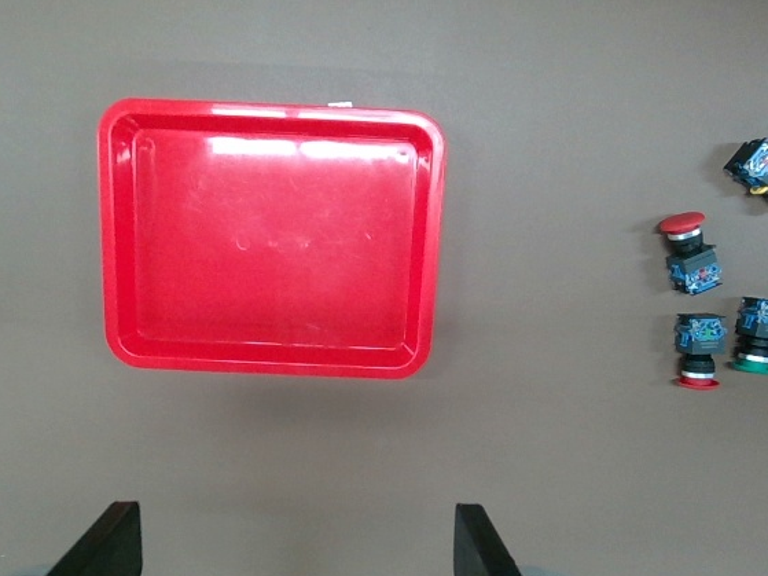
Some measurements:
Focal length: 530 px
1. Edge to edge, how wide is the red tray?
roughly 32.8 centimetres
